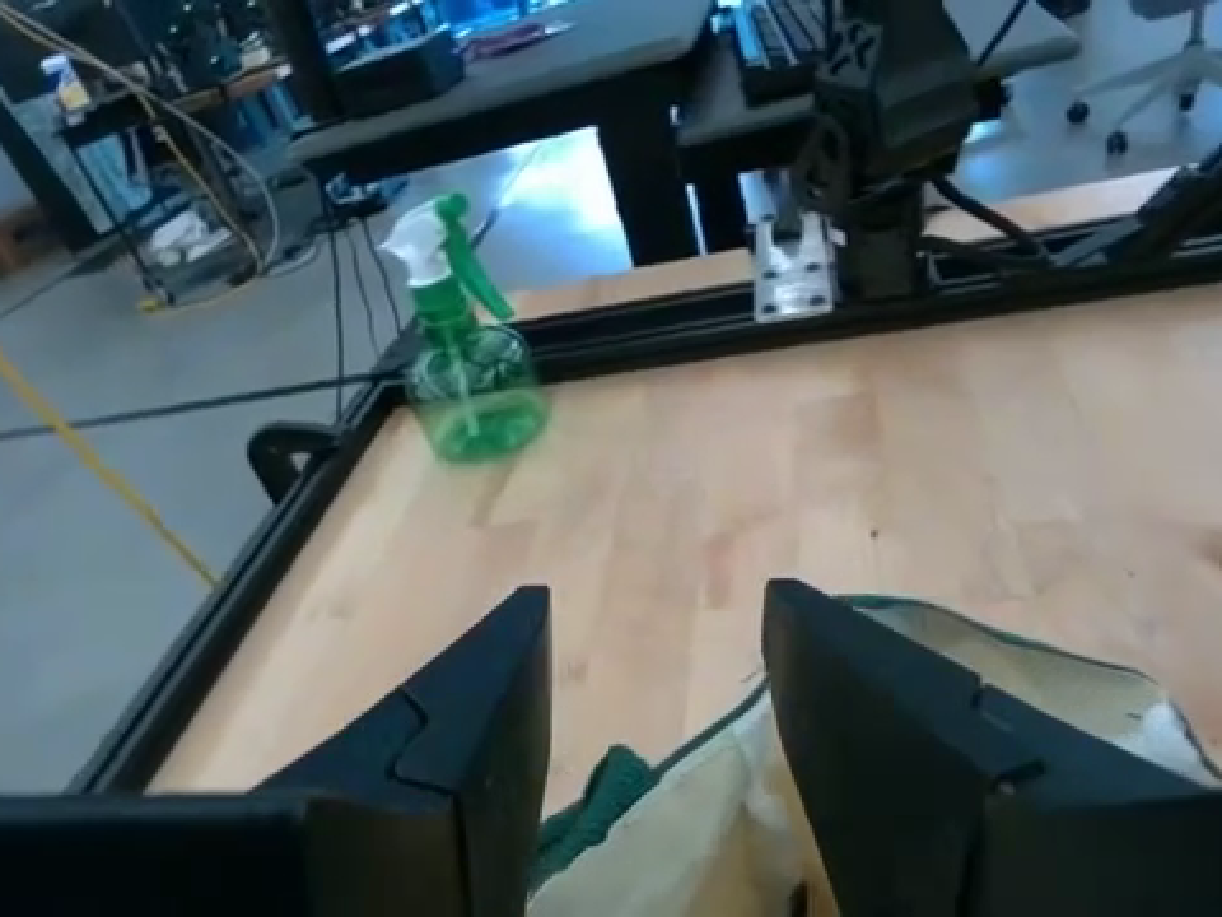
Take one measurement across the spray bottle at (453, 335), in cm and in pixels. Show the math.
Physical span ≈ 16.0 cm
Opposite edges: (405, 216), (501, 455)
Apparent span = sqrt((501 - 405)^2 + (455 - 216)^2) = 258 px
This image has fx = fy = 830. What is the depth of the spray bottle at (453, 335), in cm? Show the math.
Depth = focal length * physical span / apparent span = 830 * 16.0 / 258 = 51.5 cm
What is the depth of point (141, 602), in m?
2.153
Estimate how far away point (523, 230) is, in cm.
354.6
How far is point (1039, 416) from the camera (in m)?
0.429
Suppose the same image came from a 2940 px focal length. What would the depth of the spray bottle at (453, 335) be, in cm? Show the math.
Depth = focal length * physical span / apparent span = 2940 * 16.0 / 258 = 182.3 cm
